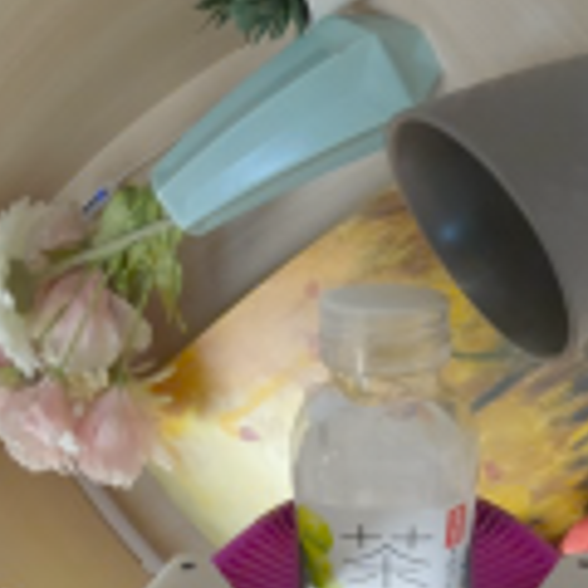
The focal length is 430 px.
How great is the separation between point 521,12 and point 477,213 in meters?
0.114

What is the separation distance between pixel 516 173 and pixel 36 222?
28.6 centimetres

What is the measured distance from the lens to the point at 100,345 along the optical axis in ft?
0.883

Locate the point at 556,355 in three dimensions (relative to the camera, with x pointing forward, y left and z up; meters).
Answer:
(0.108, -0.076, -0.017)

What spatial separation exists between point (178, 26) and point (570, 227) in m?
0.373

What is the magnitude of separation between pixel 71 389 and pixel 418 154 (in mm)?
254

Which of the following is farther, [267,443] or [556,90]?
[267,443]

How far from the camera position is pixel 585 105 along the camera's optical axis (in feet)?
0.266

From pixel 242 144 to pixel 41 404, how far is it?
0.205 m

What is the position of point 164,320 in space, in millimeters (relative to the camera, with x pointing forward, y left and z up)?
(383, 121, -23)

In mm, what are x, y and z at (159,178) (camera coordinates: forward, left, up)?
(258, 88, 73)

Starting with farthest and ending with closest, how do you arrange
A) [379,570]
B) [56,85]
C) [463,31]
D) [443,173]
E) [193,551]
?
[193,551]
[56,85]
[463,31]
[443,173]
[379,570]

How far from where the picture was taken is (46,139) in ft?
1.105

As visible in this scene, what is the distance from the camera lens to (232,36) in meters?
0.375

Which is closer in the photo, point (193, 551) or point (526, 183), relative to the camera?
point (526, 183)

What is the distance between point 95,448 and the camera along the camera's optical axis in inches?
10.12

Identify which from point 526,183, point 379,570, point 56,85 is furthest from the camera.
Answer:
point 56,85

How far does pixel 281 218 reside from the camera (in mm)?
387

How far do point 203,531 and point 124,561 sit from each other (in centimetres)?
11.1

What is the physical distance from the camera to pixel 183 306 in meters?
0.400

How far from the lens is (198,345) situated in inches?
13.54

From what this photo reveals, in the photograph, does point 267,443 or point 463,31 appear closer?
point 463,31

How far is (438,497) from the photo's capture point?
9.4 cm
